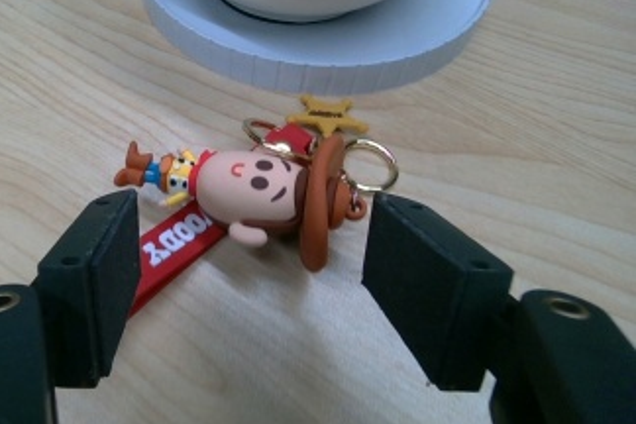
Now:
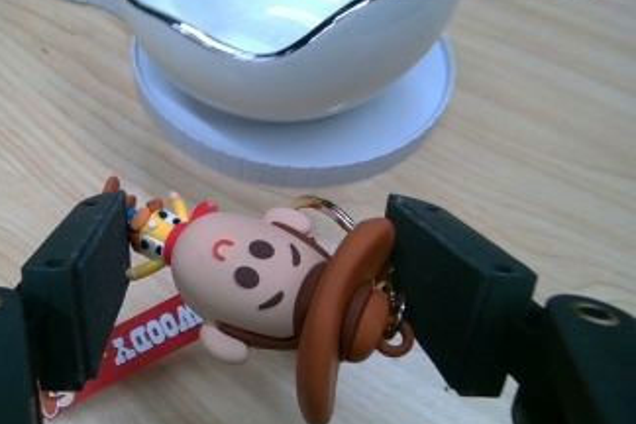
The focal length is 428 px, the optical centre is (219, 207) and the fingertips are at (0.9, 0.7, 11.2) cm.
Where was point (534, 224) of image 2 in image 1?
[602, 114]
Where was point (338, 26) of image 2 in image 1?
out of view
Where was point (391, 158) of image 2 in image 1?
[440, 54]
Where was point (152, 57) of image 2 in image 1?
out of view
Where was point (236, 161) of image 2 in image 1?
[272, 66]
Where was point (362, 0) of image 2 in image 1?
out of view
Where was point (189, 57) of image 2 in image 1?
out of view
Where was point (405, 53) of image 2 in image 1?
out of view
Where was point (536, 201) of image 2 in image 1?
[599, 91]
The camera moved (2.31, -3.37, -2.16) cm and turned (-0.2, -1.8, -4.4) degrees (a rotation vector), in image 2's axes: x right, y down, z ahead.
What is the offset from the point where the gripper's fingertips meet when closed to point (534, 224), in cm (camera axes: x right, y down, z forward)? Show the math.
Match in image 1: (602, 114)
Lens distortion: small
Without the rotation = (602, 114) rotated by (0.2, 1.8, 4.4) degrees = (634, 141)
Disparity in x = 634 - 534 = 100 px
Pixels from centre = 634 - 219 = 415 px
Depth = (focal length * move right - pixels from centre * move ahead) / disparity = (428 * 2.31 - 415 * (-2.16)) / 100 = (988.68 - (-896.4)) / 100 = 1885.08 / 100 = 18.9 cm
Right of the camera: about 14.1 cm
Down from the camera: about 0.8 cm
From the fingertips = (right, down, depth) - fingertips = (14.1, 0.8, 18.9) - (0.9, 0.7, 11.2) = (13.2, 0.1, 7.7) cm
Is that point where the fingertips would close? no
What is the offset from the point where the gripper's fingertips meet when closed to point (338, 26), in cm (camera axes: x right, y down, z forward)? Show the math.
Match in image 1: out of view, so can't triangulate
Estimated depth: about 12.7 cm
Right of the camera = (x - centre x) * depth / focal length = (338 - 219) * 12.7 / 428 = 3.5 cm
Down from the camera = (y - centre y) * depth / focal length = (26 - 207) * 12.7 / 428 = -5.4 cm
From the fingertips = (right, down, depth) - fingertips = (3.5, -5.4, 12.7) - (0.9, 0.7, 11.2) = (2.6, -6.1, 1.5) cm
Is that point where the fingertips would close? no
